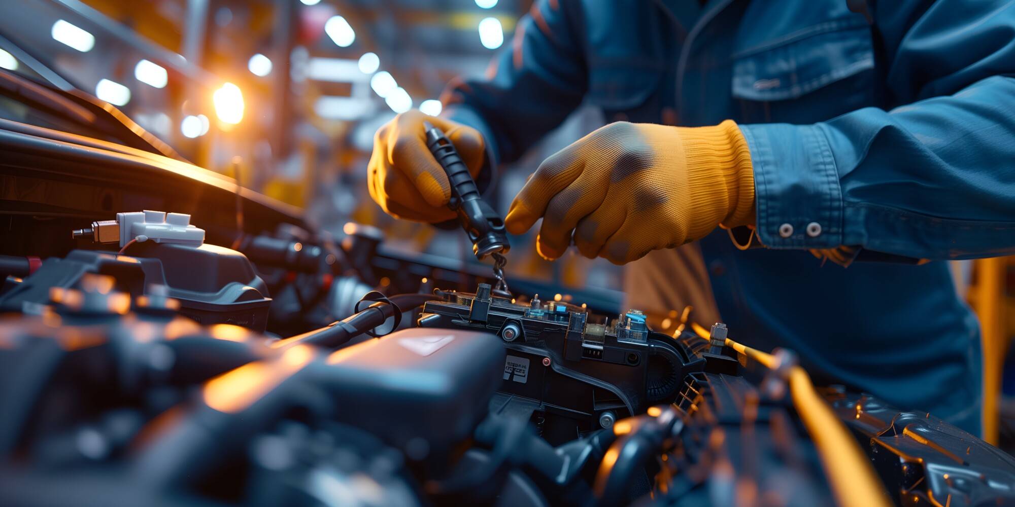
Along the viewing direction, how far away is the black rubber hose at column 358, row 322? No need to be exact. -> 418 mm
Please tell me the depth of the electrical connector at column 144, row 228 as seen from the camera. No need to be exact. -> 402 mm
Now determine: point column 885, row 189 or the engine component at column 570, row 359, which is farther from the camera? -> point column 885, row 189
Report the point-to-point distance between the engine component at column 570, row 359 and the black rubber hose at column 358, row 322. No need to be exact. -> 148 mm
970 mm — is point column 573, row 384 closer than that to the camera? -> yes
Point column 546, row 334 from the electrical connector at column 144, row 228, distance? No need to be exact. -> 277 mm
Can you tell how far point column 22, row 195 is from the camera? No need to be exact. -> 430 mm
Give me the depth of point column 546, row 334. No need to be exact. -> 421 mm
